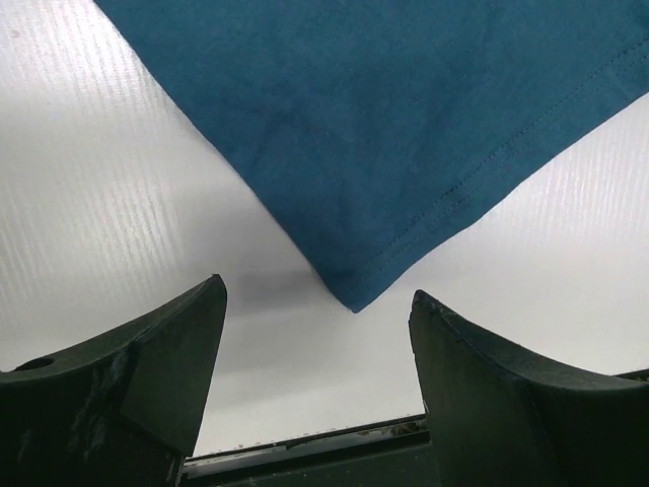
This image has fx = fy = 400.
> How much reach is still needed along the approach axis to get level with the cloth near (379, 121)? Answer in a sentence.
In the pointing direction, the distance still to close between the jaws and the cloth near (379, 121) is 5.3 centimetres.
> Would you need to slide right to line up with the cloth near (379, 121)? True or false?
true
